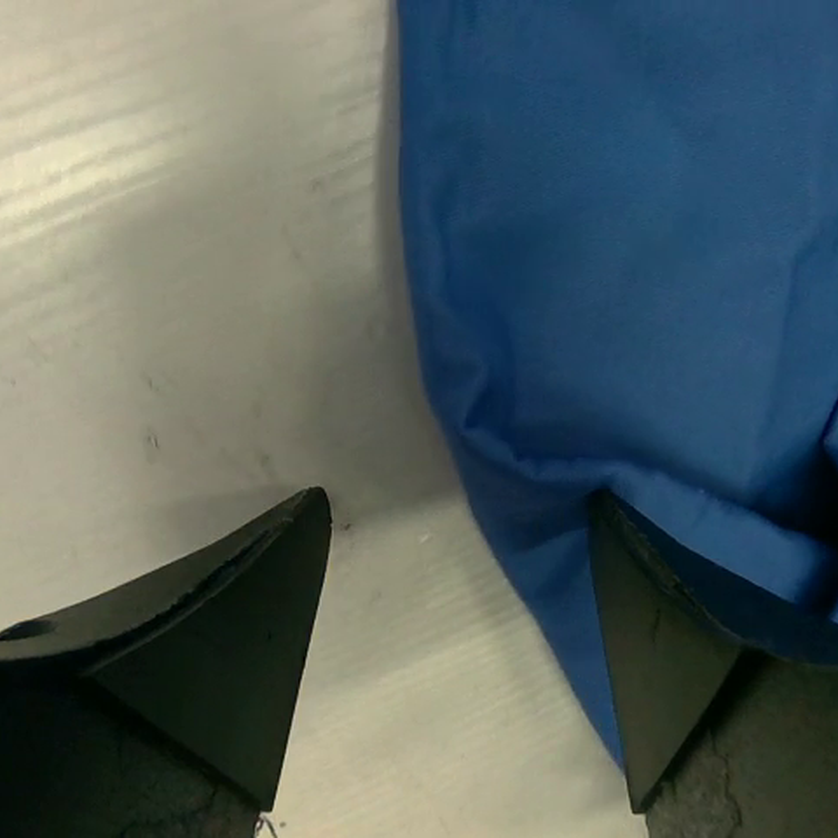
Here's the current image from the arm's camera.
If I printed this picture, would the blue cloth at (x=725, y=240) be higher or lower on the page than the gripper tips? In the picture, the blue cloth at (x=725, y=240) appears higher than the gripper tips.
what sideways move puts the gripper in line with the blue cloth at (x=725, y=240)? Should be 5.8 cm to the right.
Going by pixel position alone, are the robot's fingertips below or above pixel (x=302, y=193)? The robot's fingertips appear below pixel (x=302, y=193) in the picture.
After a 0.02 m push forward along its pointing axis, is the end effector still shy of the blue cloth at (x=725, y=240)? yes
